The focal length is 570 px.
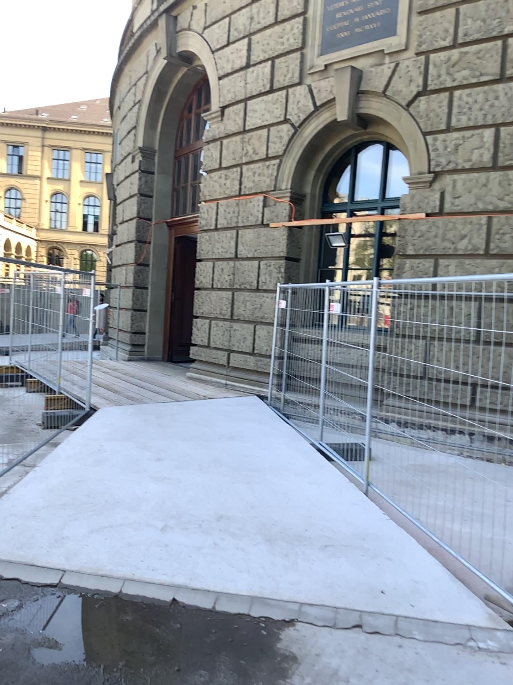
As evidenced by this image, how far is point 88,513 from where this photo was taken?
4.22 meters

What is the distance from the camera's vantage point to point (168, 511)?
4.32 meters

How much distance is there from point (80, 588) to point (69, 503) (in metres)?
1.17

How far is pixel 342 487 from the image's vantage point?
4992 mm

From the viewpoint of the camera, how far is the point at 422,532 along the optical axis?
4.32m

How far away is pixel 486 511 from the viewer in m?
4.65

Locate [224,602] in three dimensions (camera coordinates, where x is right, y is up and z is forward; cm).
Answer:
(-18, -152, 324)

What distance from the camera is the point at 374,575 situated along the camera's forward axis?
141 inches

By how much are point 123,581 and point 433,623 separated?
1.78m

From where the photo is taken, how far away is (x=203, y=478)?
4957 mm

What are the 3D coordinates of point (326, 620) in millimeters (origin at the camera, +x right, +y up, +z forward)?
(386, -1562, 3111)

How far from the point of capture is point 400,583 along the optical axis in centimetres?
350

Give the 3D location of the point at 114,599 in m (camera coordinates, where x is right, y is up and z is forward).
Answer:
(-0.80, -1.49, 3.21)

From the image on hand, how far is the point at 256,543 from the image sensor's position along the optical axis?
154 inches
